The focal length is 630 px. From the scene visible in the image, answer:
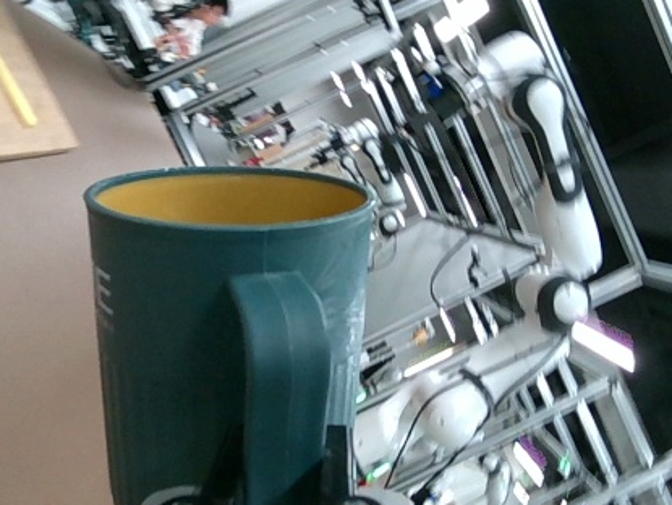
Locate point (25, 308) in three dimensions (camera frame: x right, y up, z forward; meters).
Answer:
(-0.281, -0.050, 0.562)

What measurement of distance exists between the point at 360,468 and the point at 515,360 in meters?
0.387

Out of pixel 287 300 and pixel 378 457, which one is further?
pixel 378 457

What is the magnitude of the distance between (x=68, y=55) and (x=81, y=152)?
0.300 metres

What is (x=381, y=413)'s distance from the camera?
1.270 metres

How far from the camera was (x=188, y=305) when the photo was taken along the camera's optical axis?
0.446 feet

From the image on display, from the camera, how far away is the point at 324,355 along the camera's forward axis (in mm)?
128

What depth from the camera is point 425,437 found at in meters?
1.229

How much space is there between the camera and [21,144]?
681 millimetres

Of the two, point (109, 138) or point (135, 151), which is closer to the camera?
point (109, 138)

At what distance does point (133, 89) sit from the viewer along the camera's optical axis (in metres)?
1.626

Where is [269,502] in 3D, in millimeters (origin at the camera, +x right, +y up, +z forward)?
(-14, -51, 130)

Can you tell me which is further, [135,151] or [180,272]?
[135,151]

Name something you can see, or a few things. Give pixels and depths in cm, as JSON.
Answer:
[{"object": "cup", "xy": [167, 331], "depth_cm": 13.9}]

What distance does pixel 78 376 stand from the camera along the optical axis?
0.607 m

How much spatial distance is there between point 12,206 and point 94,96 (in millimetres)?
628

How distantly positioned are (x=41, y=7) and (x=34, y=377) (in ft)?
2.695

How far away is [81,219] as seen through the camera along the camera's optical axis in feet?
2.675
